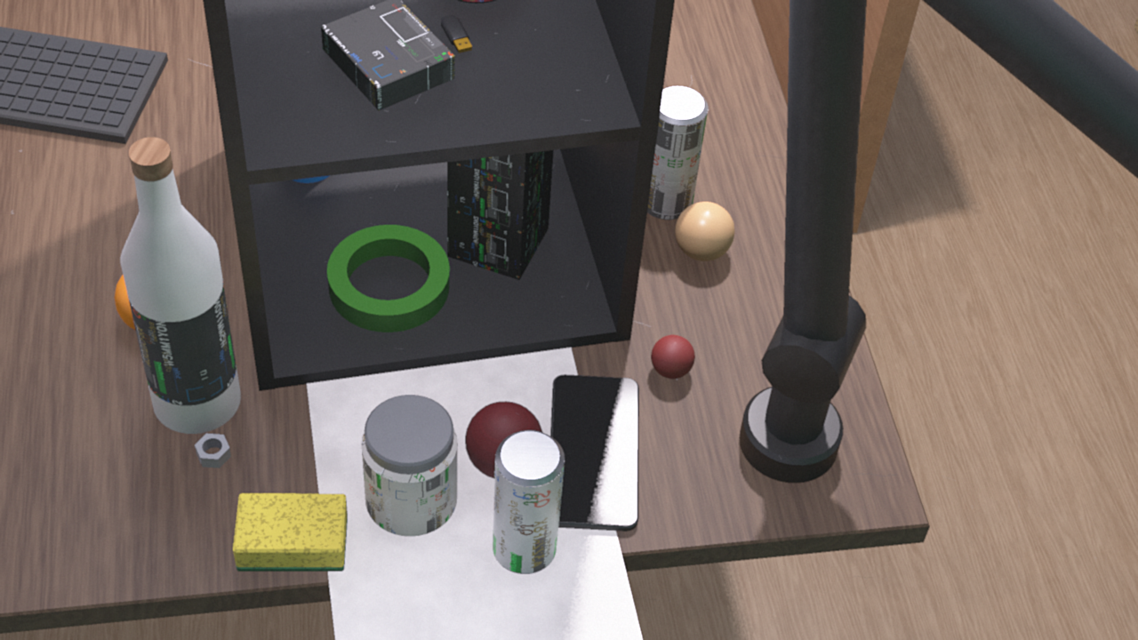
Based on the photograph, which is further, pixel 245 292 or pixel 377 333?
pixel 377 333

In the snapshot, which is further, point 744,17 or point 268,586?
point 744,17

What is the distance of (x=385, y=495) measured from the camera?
1330mm

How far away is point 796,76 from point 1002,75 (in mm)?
1856

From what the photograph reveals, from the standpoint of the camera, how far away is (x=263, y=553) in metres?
1.32

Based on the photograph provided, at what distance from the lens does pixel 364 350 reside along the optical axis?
1482 millimetres

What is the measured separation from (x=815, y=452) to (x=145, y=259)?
1.890ft

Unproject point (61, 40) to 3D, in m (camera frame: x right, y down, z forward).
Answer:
(-0.528, -0.291, 1.725)

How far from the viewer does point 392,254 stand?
1556 millimetres

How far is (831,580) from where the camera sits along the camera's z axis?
2193 mm

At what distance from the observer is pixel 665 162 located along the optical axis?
5.135ft

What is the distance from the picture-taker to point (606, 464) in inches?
56.04

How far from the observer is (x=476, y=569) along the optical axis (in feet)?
4.46

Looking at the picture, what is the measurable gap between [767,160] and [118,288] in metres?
0.66

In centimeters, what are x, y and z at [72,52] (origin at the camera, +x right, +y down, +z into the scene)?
(-51.4, -27.8, 171.5)

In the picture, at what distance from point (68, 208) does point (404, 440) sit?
495mm

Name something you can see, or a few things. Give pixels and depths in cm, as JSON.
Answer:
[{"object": "sponge", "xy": [291, 532], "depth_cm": 133.4}, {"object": "box", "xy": [388, 53], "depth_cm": 132.0}]

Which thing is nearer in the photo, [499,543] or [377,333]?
[499,543]
